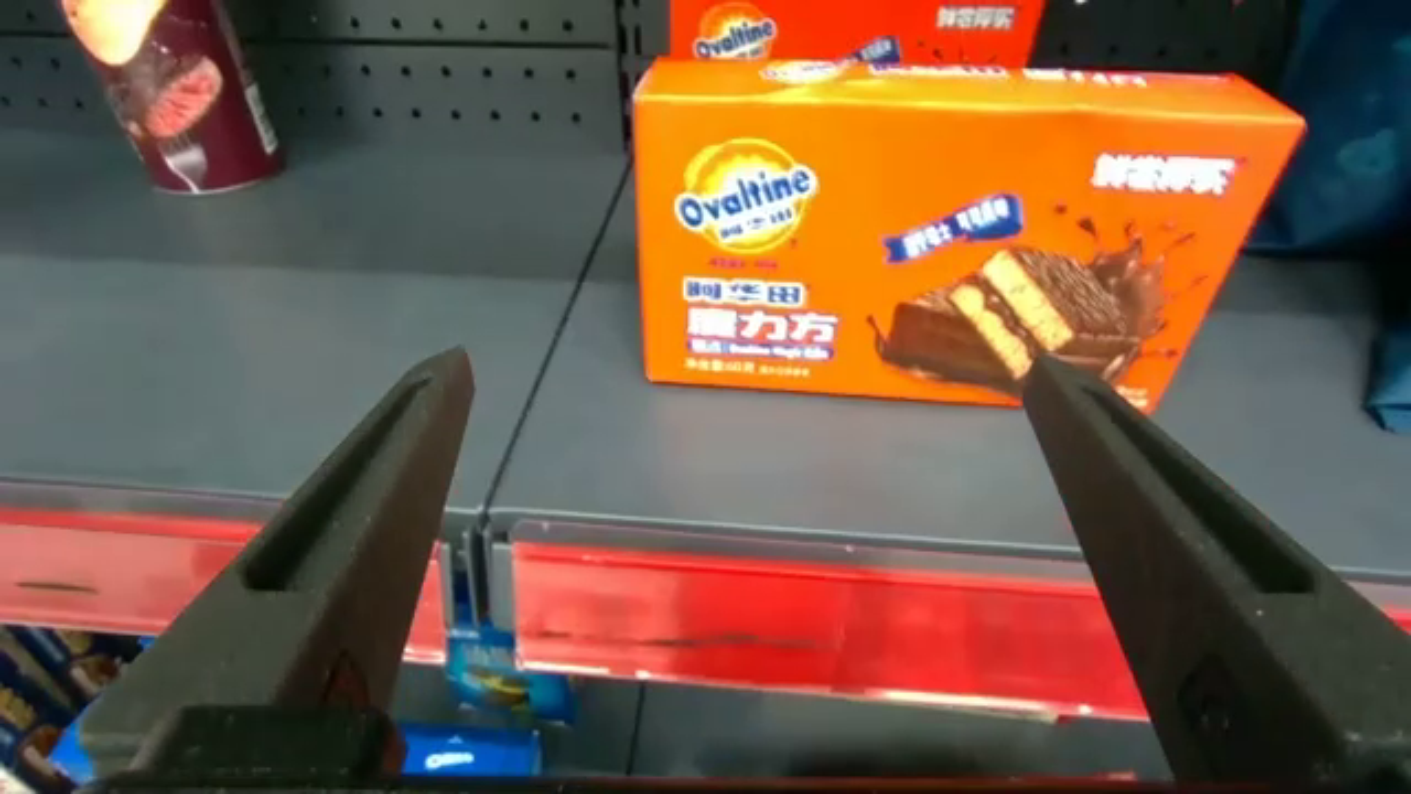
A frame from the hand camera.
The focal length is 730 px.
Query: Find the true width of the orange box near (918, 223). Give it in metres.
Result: 0.104 metres.
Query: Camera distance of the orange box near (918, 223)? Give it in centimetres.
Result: 20.6 centimetres.
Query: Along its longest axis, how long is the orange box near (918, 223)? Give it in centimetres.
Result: 16.9 centimetres.
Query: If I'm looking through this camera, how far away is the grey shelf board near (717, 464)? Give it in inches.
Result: 8.9 inches.
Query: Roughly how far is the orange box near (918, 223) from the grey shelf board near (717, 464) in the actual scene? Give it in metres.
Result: 0.093 metres.
